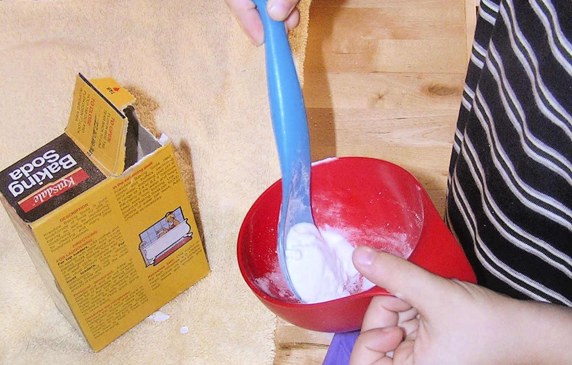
Input: Give your best guess for how wide the red plastic bowl near column 365, row 220 is. Roughly is fine.
Output: 13 cm
Input: Judging by the image, how wide do you think the open box flap near column 101, row 121 is? Roughly is fine.
Output: 4 cm
Input: What's the depth of the red plastic bowl near column 365, row 220 in this frame? Roughly is fine.
Output: 64 cm
